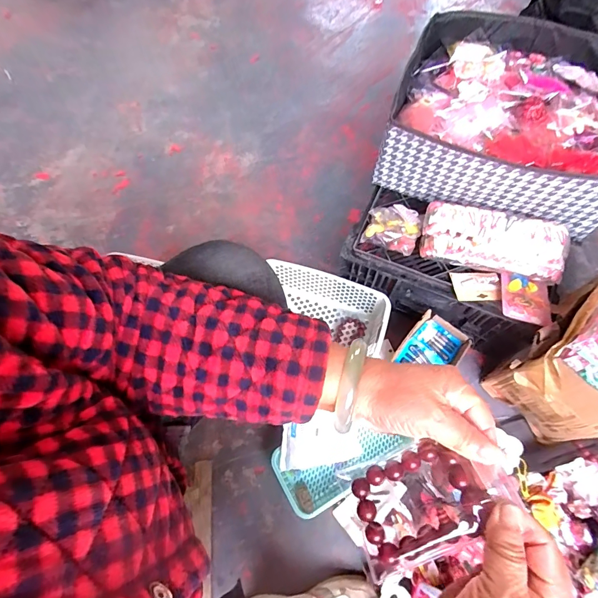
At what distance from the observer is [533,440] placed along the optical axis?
727mm

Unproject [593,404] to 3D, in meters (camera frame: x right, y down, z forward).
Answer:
(0.426, 0.153, 0.531)

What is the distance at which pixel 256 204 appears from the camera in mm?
979

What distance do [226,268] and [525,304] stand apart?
20.54 inches

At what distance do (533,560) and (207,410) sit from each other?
0.787 ft

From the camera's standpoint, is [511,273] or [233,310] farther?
[511,273]

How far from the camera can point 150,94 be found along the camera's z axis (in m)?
1.179

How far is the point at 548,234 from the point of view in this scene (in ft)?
1.992

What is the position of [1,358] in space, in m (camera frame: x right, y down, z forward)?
(-0.133, 0.027, 0.165)

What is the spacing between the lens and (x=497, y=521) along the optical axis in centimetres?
23.5

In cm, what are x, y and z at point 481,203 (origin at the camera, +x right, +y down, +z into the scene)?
(33.3, -17.5, 67.1)

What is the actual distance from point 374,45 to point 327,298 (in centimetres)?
95.5

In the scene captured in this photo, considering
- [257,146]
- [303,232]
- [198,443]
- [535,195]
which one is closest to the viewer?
[535,195]

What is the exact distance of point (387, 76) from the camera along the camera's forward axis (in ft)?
3.810

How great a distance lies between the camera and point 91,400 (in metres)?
0.239

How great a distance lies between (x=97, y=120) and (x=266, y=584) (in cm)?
134.3

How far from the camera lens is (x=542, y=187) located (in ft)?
1.880

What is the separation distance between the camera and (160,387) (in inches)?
11.09

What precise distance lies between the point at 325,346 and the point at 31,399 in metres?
0.182

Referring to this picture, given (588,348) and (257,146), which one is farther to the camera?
(257,146)

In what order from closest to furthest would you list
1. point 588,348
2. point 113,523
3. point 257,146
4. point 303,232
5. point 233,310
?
point 113,523
point 233,310
point 588,348
point 303,232
point 257,146

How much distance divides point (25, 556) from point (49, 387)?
76 mm

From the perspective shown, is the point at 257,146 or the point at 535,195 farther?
the point at 257,146
